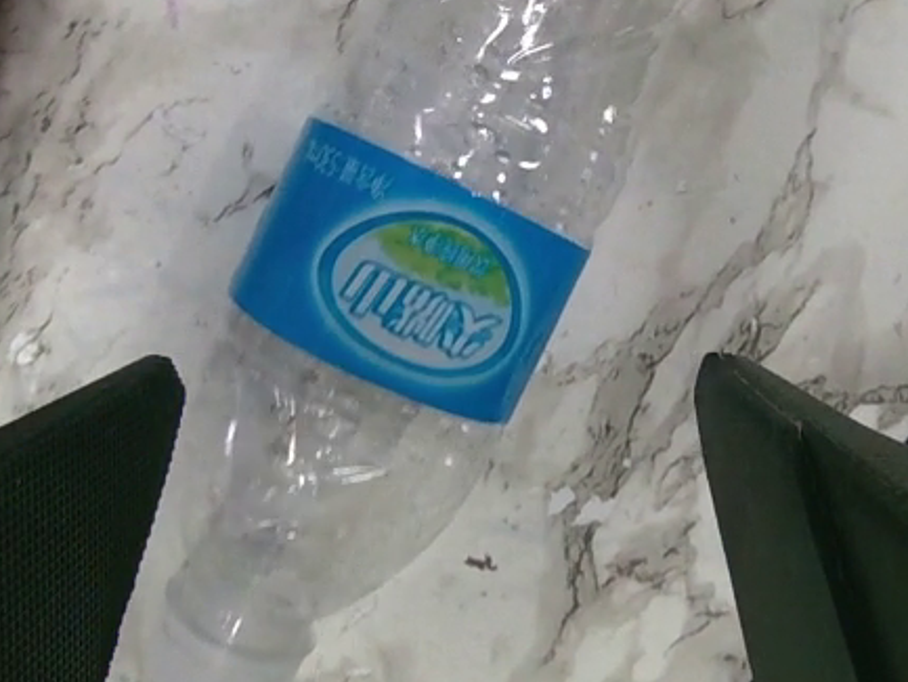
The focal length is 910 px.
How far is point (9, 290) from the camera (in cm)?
19.9
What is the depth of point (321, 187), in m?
0.16
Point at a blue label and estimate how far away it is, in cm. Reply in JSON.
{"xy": [401, 275], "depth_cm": 15.9}
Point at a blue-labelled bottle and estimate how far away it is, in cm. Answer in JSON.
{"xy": [443, 198], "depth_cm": 15.9}
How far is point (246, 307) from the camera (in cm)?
16.8
